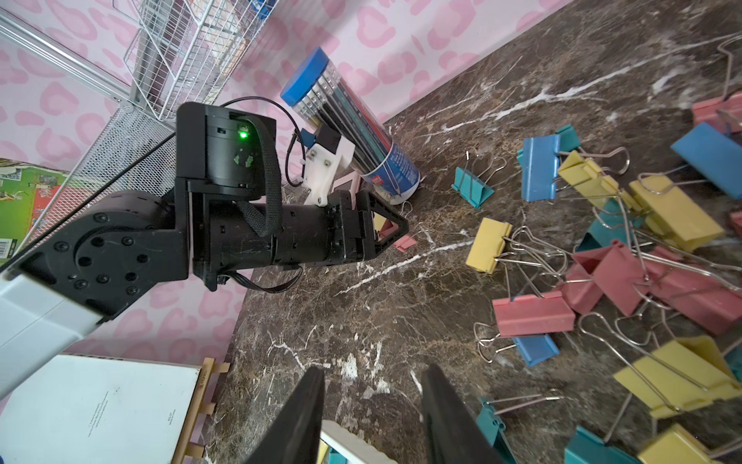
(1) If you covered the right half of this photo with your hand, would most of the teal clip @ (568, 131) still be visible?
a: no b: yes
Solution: a
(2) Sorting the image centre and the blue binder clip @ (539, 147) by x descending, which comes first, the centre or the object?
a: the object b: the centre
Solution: a
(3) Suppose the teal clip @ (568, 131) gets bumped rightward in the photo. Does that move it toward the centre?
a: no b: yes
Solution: a
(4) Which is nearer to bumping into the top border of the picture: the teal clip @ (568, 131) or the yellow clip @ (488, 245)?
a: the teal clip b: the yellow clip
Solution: a
